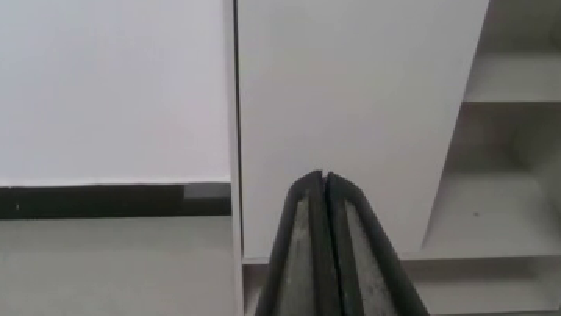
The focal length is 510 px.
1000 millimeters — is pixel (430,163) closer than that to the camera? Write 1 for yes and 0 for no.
1
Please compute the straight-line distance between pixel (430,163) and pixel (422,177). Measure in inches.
Around 0.7 inches.
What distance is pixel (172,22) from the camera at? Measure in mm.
Around 645 millimeters.
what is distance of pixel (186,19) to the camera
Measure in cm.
Around 64.4 centimeters.
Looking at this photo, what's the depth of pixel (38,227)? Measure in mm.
Around 757 millimeters.
